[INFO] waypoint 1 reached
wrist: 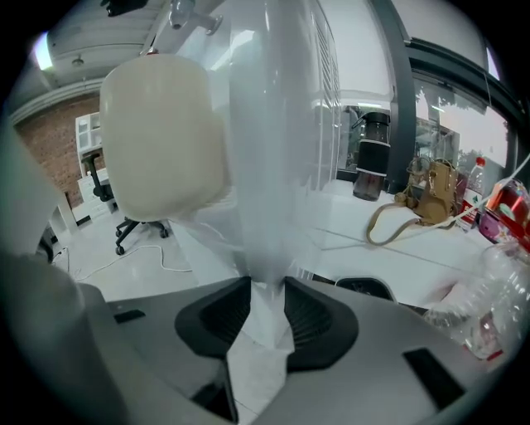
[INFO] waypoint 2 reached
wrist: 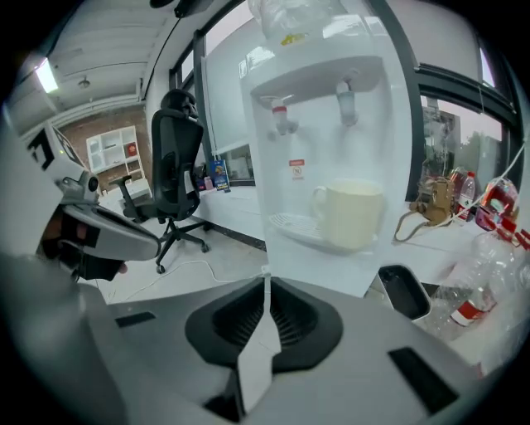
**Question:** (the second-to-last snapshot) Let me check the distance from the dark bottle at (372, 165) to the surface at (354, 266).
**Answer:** 30.4 centimeters

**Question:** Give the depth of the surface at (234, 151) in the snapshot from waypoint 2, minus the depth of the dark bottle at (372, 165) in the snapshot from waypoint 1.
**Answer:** 87.7 centimeters

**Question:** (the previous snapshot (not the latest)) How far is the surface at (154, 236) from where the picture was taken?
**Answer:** 79.9 centimeters

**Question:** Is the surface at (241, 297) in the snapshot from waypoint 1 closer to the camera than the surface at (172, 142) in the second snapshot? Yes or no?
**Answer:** yes

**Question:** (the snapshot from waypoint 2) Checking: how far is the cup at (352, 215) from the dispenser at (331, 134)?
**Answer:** 14.9 centimeters

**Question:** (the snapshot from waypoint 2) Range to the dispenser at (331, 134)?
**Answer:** 18.4 centimeters

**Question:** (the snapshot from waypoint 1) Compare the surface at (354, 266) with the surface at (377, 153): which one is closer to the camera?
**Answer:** the surface at (377, 153)

